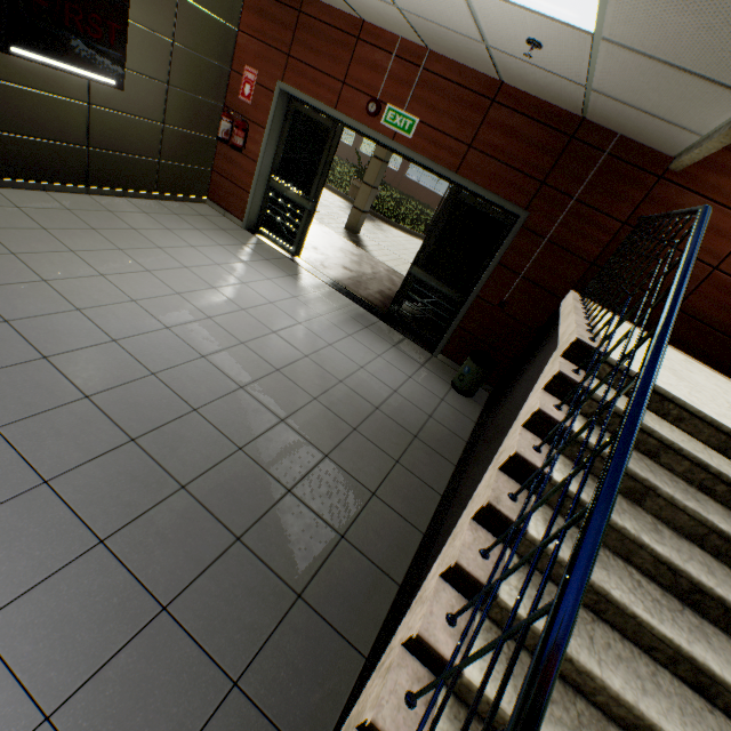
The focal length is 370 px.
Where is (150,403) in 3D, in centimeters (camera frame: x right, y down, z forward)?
(-163, 29, 278)

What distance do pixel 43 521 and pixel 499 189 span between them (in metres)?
5.20

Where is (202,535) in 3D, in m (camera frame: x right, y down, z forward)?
(-0.98, 1.02, 2.19)

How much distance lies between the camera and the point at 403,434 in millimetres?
3766

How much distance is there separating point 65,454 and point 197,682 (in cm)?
150

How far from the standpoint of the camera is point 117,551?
1.95 metres

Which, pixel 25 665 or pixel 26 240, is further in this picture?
pixel 26 240

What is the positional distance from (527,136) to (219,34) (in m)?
4.61

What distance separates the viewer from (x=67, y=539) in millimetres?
1902

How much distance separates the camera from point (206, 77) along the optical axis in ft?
17.9

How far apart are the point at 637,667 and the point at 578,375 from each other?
1.52 metres

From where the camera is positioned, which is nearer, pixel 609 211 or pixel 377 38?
pixel 609 211

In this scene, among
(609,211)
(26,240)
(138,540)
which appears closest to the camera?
(138,540)

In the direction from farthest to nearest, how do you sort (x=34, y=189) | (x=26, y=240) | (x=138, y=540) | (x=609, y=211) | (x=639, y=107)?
(x=34, y=189), (x=609, y=211), (x=26, y=240), (x=639, y=107), (x=138, y=540)

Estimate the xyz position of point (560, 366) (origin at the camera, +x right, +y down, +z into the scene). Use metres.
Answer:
(1.29, 0.00, 2.41)

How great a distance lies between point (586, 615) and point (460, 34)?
15.2 ft

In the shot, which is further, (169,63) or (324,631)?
(169,63)

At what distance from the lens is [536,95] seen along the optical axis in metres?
4.01

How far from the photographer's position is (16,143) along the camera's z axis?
13.7ft

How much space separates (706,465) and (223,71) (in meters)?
7.44

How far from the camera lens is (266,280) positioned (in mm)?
5266

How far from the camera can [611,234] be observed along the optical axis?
13.6 feet

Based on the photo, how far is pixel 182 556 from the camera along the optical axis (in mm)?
2057
